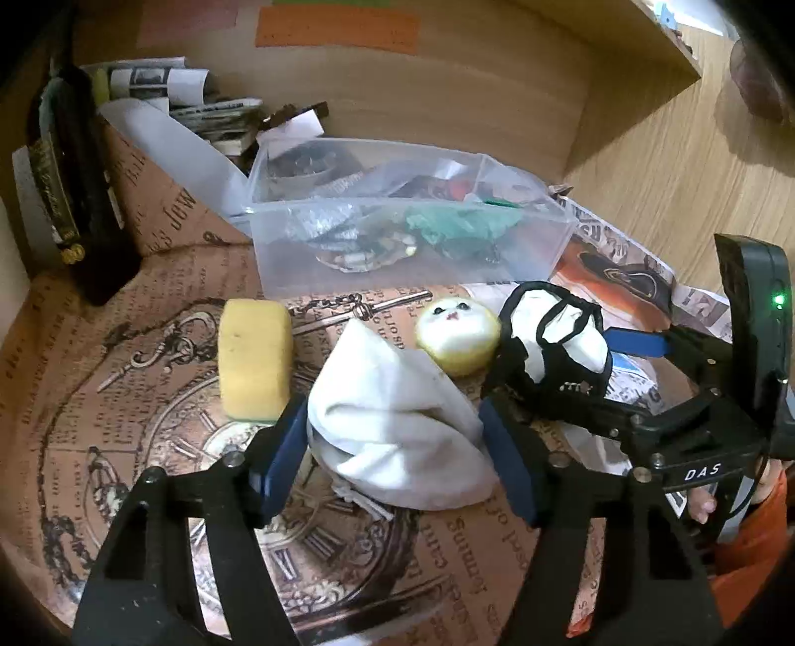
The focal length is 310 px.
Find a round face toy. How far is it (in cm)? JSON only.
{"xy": [456, 330], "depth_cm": 15.1}
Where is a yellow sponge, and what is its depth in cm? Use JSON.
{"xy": [255, 333], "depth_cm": 13.5}
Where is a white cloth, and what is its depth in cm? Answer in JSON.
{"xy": [393, 427], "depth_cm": 9.6}
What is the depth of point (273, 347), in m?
0.131
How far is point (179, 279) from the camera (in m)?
0.196
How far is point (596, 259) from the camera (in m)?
0.350
